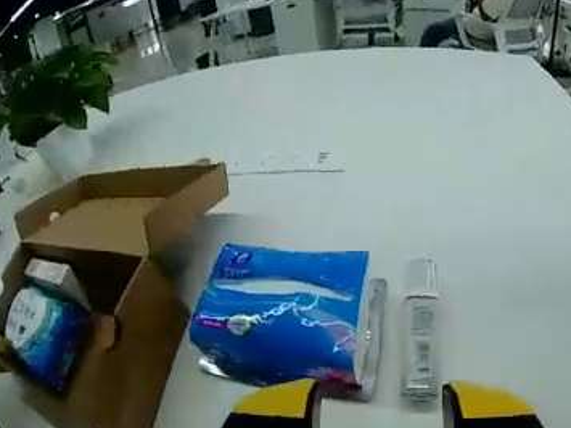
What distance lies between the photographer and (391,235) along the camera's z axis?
0.341 m

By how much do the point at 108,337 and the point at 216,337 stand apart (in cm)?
18.1

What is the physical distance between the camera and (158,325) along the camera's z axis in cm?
27.8

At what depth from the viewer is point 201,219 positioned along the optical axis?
0.440 meters

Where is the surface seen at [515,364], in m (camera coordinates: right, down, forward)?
(0.177, 0.122, 0.205)

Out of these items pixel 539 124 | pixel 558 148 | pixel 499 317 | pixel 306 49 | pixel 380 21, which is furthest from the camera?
pixel 306 49

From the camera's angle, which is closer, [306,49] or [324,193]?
[324,193]

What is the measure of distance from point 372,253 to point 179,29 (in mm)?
5794

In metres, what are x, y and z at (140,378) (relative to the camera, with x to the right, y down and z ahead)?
(-0.131, 0.132, 0.245)

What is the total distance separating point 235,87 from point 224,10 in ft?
10.458

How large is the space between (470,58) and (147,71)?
4.697 metres

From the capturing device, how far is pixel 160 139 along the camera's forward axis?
692 millimetres

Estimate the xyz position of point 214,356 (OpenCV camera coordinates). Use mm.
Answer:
(-62, 112, 255)

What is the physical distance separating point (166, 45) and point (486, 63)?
527.1cm

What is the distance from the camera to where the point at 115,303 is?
0.356 metres

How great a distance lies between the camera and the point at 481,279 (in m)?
0.273

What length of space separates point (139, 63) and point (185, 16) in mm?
1114

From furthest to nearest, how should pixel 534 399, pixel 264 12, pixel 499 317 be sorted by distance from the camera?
pixel 264 12, pixel 499 317, pixel 534 399

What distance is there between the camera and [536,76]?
597mm

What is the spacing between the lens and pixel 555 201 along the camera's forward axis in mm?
314

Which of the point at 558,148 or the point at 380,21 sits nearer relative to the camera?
the point at 558,148

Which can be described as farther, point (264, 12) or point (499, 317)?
point (264, 12)

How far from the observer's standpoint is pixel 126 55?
495.1 cm
